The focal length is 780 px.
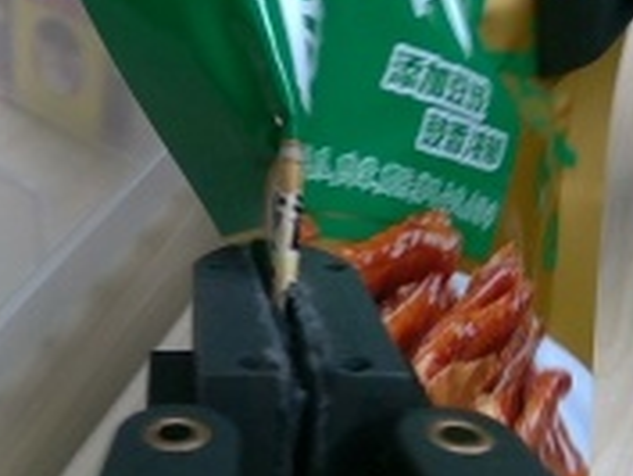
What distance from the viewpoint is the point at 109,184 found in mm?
270

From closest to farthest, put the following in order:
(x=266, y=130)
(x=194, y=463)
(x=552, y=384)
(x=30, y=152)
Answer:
(x=194, y=463) → (x=266, y=130) → (x=552, y=384) → (x=30, y=152)

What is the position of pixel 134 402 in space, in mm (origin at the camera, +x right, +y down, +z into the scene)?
(-52, 47, 216)

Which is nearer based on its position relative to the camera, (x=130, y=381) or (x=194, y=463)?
(x=194, y=463)

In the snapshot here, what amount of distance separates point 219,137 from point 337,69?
26 mm

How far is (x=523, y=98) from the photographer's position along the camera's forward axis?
0.559 feet

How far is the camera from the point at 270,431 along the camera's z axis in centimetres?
7.9

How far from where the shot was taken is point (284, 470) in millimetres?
80

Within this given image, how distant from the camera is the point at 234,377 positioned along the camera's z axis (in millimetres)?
77

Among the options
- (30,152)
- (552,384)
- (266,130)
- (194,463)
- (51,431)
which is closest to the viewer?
(194,463)

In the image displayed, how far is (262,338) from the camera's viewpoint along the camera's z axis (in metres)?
0.085

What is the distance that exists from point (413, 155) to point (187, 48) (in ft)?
0.182

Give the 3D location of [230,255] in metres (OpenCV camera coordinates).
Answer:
(-0.013, 0.003, 0.115)

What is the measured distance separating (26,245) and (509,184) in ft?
0.391

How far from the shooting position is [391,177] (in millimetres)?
147

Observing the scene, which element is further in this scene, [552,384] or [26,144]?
[26,144]

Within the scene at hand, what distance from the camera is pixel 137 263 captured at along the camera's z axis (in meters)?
0.251

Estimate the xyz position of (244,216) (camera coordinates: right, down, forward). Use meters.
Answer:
(-0.013, -0.004, 0.137)

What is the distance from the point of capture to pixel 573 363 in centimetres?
17.8

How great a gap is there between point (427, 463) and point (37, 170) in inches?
8.92

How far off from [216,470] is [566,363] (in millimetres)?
128

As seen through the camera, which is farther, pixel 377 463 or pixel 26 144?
pixel 26 144

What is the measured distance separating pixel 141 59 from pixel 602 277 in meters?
0.238
